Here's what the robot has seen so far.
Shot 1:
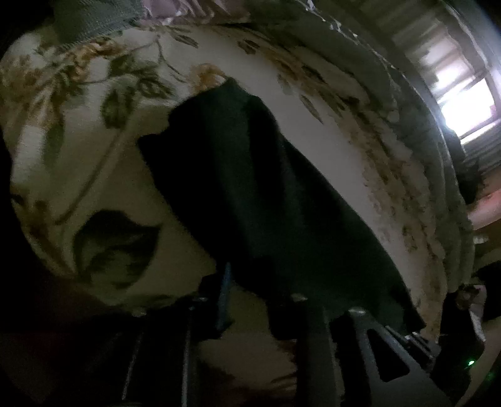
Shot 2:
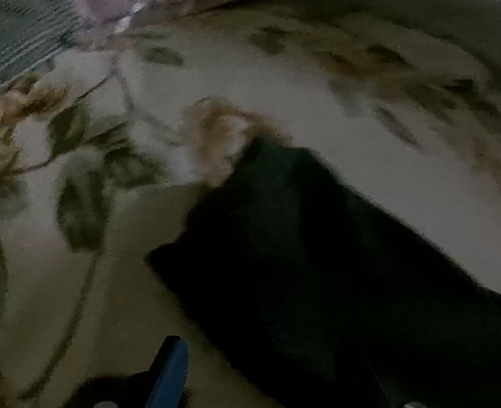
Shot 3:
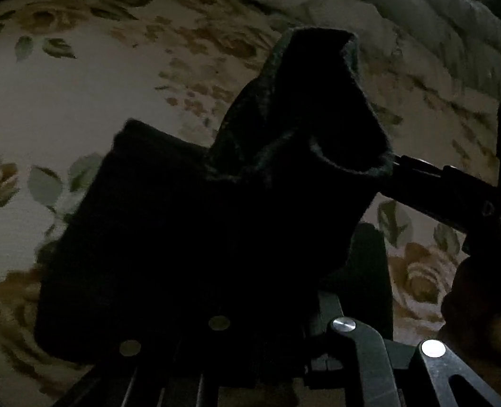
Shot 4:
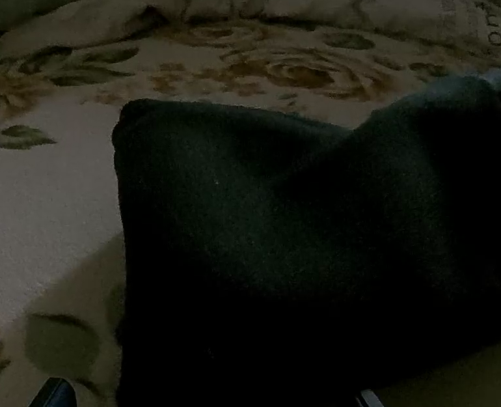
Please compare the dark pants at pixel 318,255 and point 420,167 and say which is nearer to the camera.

It looks like the dark pants at pixel 318,255 is nearer.

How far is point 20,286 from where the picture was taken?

Its depth is about 0.198 m.

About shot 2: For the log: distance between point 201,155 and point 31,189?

approx 0.128 m

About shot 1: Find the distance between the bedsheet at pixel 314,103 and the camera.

The bedsheet at pixel 314,103 sits about 0.346 m away.

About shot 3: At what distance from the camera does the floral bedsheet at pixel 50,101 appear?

About 0.270 m from the camera.

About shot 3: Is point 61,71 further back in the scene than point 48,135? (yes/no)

Yes

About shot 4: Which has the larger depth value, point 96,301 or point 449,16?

Probably point 449,16.

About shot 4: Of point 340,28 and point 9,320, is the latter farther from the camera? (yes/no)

No

